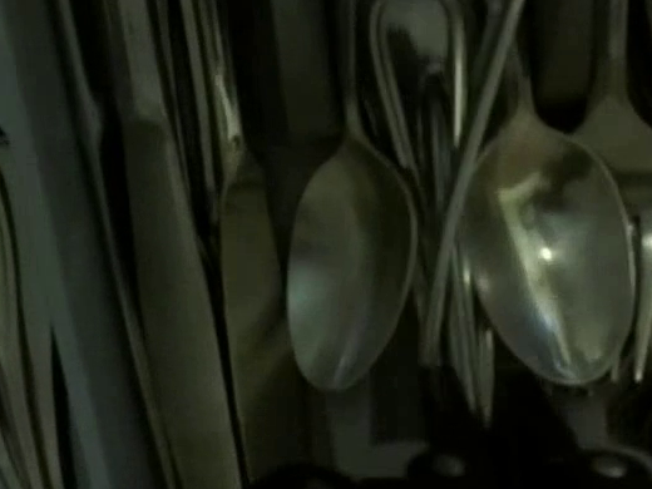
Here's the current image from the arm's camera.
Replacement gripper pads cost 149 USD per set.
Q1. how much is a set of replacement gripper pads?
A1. 149 USD

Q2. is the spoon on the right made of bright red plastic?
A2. No, it's a shiny silver-coloured metal spoon.

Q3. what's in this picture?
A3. A dim close-up of metal cutlery lying side by side, including spoons, knives and part of a fork.

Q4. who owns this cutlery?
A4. Can't tell from the photo.

Q5. What is the true 3D distance from the thin shaft located at (460, 193) to the spot at (325, 385)?
A5. Approx. 61 mm.

Q6. Given the thin shaft located at (460, 193) and the spot at (631, 472), return the one closer to the camera.
A6. The spot at (631, 472).

Q7. Estimate the distance between the camera and the spot at (325, 385).
A7. Approx. 240 mm.

